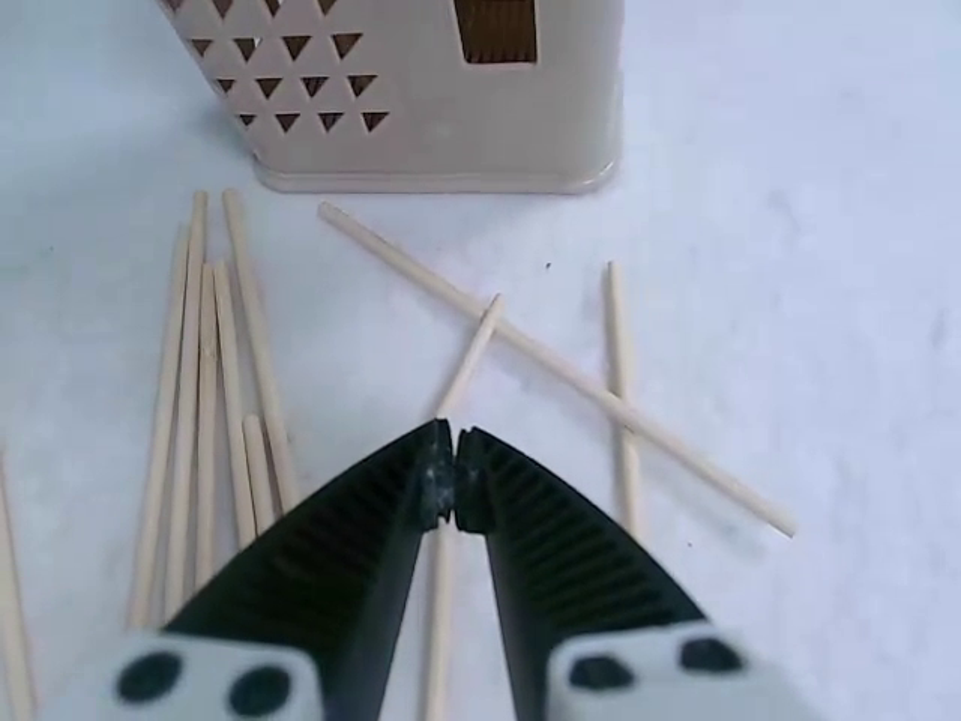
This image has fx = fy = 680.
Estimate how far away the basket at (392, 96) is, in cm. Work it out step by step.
True span ≈ 13.7 cm
Edges: (219, 96), (620, 96)
Span in pixels = 620 − 219 = 401 px
Depth = focal length × true span ÷ span in pixels = 680 × 13.7 ÷ 401 = 23.2 cm
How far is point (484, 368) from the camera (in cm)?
23.0
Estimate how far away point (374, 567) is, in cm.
9.5
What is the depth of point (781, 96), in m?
0.26
